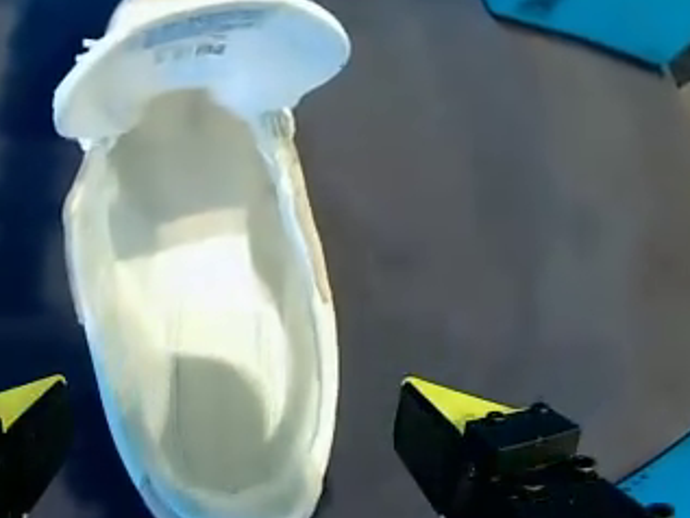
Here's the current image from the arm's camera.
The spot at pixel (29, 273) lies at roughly 205 mm from the camera.
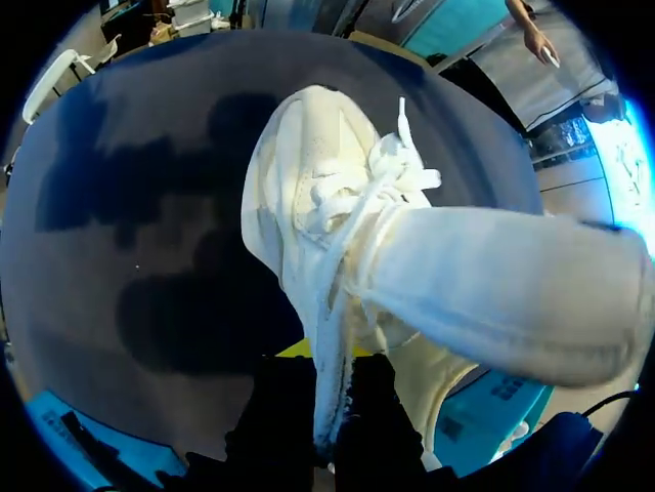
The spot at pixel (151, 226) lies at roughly 165 mm from the camera.
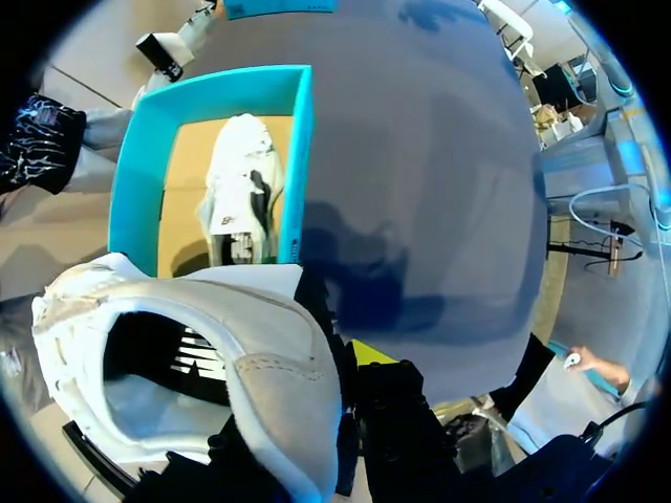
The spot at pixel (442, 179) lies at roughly 369 mm from the camera.
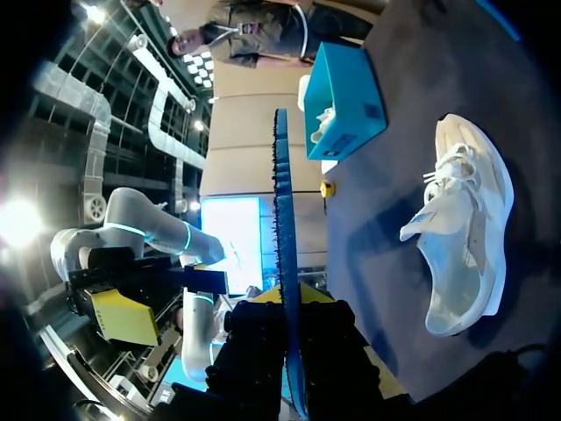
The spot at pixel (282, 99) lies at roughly 2138 mm from the camera.
